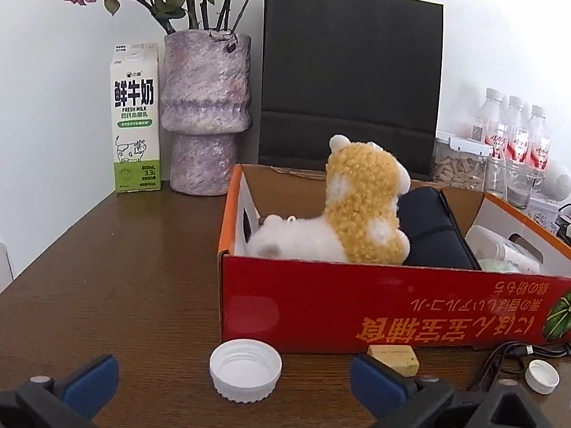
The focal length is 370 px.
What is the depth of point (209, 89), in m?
0.441
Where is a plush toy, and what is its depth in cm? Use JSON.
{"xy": [355, 228], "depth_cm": 24.6}
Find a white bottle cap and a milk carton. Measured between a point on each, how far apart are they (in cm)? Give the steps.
White bottle cap: pixel (244, 366), depth ≈ 20.2 cm
Milk carton: pixel (136, 63), depth ≈ 45.7 cm
Difference in the image plane ≈ 38.4 cm
Depth difference = 45.7 - 20.2 = 25.5 cm
Total distance = sqrt(difference in the image plane^2 + depth difference^2) = sqrt(38.4^2 + 25.5^2) = 46.1 cm
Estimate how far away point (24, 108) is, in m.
0.581
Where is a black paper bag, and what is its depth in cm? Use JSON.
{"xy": [350, 63], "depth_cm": 42.3}
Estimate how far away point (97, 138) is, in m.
0.604
